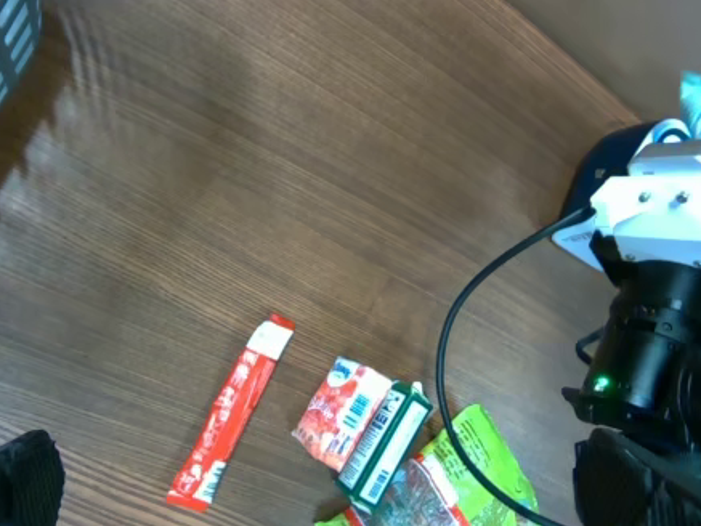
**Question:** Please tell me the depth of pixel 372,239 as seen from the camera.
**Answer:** 434 mm

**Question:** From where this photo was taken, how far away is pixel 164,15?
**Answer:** 373 mm

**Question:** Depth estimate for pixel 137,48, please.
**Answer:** 364 mm

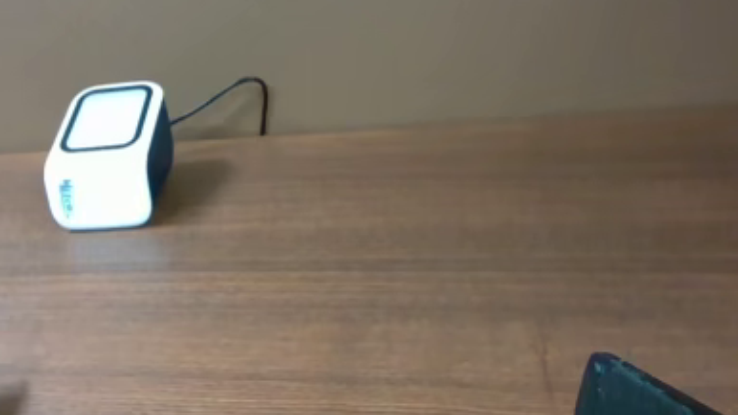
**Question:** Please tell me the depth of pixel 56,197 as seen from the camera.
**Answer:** 479 mm

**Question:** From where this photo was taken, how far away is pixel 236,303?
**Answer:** 404 mm

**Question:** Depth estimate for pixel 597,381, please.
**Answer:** 98 mm

